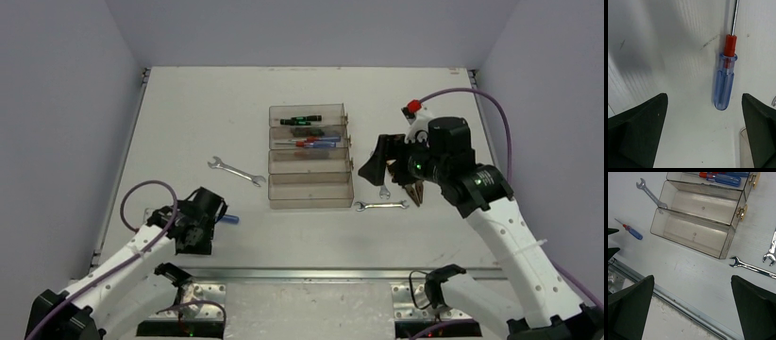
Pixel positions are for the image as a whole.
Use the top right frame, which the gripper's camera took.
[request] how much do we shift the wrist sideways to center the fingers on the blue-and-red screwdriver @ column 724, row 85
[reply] right 23 millimetres
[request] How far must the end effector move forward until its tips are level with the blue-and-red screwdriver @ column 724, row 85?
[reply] 34 millimetres
